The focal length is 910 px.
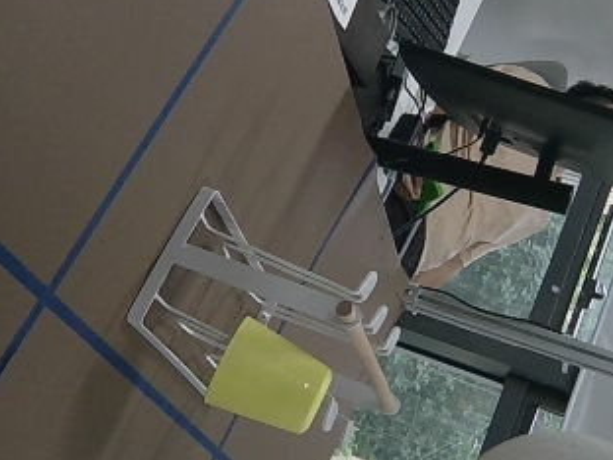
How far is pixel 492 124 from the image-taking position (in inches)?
47.00

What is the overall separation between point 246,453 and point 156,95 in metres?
0.51

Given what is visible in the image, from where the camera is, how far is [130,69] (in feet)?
2.13

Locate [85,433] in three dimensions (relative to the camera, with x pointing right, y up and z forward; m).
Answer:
(-0.173, -0.159, 0.740)

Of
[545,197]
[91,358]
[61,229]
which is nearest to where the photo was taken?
[61,229]

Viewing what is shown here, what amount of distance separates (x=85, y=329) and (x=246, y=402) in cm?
13.1

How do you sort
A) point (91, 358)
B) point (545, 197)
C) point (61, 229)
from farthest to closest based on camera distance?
point (545, 197) > point (91, 358) > point (61, 229)

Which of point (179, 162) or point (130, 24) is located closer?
point (130, 24)

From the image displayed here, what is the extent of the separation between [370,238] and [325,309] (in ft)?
1.73

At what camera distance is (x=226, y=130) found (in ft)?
2.60

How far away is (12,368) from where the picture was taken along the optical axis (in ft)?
2.08

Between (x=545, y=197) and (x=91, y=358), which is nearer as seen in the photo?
(x=91, y=358)

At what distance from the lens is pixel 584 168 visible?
1.22 m

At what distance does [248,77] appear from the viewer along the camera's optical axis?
80.1 cm

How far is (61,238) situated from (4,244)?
54 millimetres

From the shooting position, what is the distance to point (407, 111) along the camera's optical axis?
1508 mm

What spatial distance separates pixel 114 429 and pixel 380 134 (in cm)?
75.7

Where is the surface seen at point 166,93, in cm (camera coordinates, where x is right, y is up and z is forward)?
(-10.5, 10.3, 69.5)

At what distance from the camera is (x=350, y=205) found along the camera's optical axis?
3.660 ft

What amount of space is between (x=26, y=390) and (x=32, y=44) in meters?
0.24

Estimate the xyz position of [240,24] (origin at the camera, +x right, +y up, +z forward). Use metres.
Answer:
(-0.054, 0.171, 0.761)

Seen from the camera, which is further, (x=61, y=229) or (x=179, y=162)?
(x=179, y=162)

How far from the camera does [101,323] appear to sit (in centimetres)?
71.0
